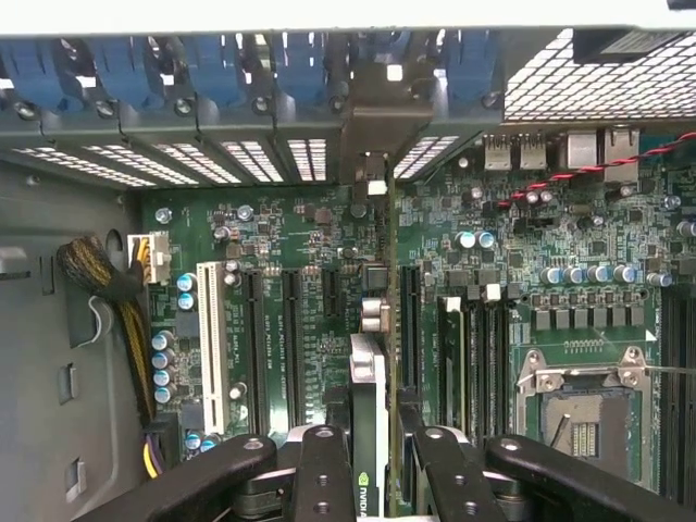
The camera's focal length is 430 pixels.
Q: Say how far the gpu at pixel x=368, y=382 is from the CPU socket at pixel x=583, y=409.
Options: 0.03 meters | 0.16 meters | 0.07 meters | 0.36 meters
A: 0.16 meters
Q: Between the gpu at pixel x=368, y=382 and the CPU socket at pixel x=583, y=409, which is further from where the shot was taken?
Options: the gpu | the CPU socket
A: the CPU socket
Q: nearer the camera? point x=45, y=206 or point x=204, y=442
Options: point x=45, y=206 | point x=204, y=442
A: point x=45, y=206
